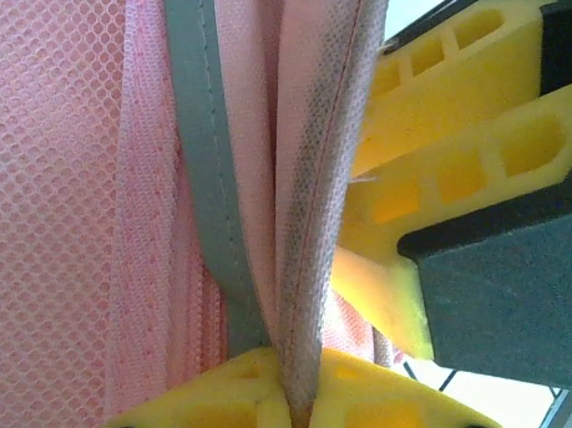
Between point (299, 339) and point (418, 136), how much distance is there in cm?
6.3

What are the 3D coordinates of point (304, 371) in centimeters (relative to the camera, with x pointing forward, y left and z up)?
(7.3, -0.3, -2.3)

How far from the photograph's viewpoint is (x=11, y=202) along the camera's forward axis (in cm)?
10.1

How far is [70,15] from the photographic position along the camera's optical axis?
103 millimetres

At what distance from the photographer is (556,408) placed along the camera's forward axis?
385mm

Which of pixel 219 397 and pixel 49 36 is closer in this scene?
pixel 219 397

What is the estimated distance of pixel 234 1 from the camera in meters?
0.10

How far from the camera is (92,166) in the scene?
105 mm

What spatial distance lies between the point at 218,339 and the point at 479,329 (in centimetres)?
4.9

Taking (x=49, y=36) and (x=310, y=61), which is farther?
(x=49, y=36)

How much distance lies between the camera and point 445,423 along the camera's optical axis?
64 millimetres

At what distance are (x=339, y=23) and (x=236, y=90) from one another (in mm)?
27

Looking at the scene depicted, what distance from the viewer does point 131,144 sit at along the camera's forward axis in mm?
104

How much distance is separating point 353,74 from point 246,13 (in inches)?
1.34

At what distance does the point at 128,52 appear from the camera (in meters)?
0.10

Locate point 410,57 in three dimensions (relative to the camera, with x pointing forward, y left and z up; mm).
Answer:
(115, -29, 37)
